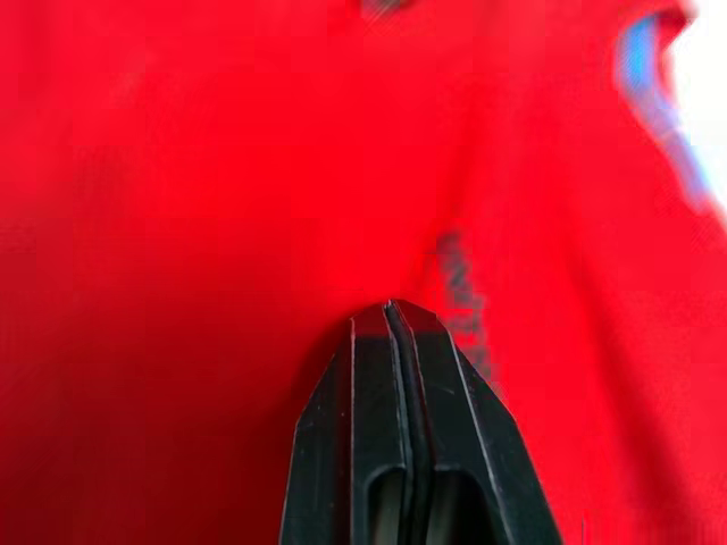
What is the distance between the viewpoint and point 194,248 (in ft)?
0.311

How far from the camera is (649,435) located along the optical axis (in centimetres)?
8.7

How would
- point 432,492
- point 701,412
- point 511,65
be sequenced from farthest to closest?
point 511,65 > point 701,412 > point 432,492

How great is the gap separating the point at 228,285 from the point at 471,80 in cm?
8.6

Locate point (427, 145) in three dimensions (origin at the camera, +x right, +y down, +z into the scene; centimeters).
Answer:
(1.6, -3.2, 11.3)

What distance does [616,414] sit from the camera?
9.0 cm

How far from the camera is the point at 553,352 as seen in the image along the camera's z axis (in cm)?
9.6

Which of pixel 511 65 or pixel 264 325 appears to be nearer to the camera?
pixel 264 325

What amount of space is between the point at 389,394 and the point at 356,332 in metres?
0.015

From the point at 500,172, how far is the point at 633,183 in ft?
0.124

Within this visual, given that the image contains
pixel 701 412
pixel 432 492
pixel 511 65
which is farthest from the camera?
pixel 511 65

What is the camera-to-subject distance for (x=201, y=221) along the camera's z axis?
3.82 inches

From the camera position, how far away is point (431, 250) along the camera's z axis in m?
0.102

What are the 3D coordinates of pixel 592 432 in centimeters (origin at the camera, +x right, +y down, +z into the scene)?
(4.7, 3.3, 9.0)

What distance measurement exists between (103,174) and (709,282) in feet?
0.462

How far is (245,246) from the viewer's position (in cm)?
9.6

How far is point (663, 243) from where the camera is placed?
0.359 ft

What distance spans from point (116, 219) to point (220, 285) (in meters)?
0.027

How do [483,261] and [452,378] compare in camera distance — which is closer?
[452,378]

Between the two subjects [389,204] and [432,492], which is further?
[389,204]

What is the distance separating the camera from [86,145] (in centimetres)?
9.9

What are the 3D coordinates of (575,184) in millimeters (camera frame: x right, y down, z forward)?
(54, -22, 113)

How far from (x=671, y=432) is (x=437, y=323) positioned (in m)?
0.053
